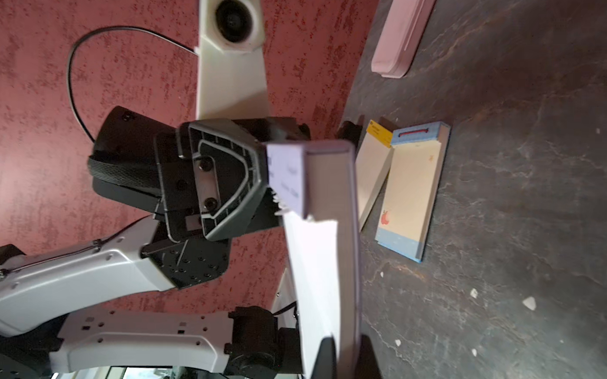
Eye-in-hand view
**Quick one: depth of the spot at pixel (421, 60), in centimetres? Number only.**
40.0

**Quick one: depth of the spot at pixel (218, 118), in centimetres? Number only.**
19.3

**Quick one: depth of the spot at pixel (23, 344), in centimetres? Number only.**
35.5

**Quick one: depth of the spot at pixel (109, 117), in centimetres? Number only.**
23.9

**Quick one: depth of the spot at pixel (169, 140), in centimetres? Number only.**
19.3

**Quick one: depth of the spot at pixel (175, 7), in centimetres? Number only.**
59.2

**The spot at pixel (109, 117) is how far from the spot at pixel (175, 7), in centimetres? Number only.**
45.7

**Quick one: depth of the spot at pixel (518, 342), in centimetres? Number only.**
19.7

